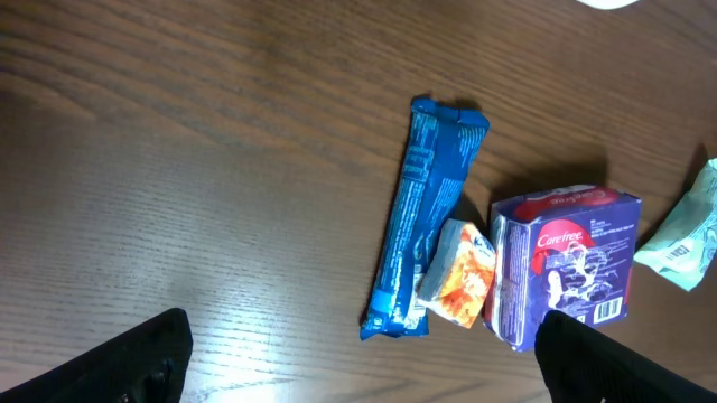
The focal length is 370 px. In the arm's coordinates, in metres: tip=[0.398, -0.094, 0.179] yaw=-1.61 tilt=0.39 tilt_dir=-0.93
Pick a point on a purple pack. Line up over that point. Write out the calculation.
Purple pack: at (564, 230)
Where the gripper would land: (282, 196)
Offset right in the image ~ 0.205 m
Offset up in the image ~ -0.026 m
Image right, in the arm's axes = (cos(yaw), sin(yaw)) = (cos(-1.61), sin(-1.61)) = (-0.039, -0.999)
Image up, in the arm's axes = (-sin(yaw), cos(yaw)) = (0.999, -0.039)
Move = offset right * image right + offset up * image up = 0.205 * (-0.039, -0.999) + (-0.026) * (0.999, -0.039) = (-0.034, -0.204) m
New position = tip + move = (0.398, -0.094) + (-0.034, -0.204) = (0.364, -0.298) m
Distance to move = sqrt((-0.034)**2 + (-0.204)**2) = 0.207 m
Lined up to begin with (within 0.02 m)? 0.207 >= 0.02, so no
